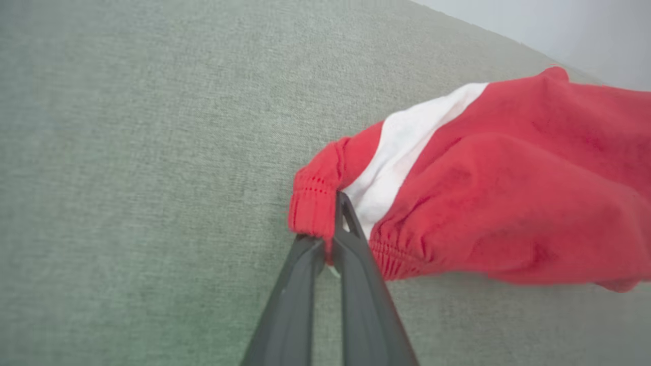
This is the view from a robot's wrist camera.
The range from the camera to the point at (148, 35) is 15 cm.
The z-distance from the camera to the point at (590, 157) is 16 cm.
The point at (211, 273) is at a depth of 11 cm.
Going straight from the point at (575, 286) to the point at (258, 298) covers 21 cm.
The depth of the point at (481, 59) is 27 cm.
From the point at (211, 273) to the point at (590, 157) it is 24 cm.
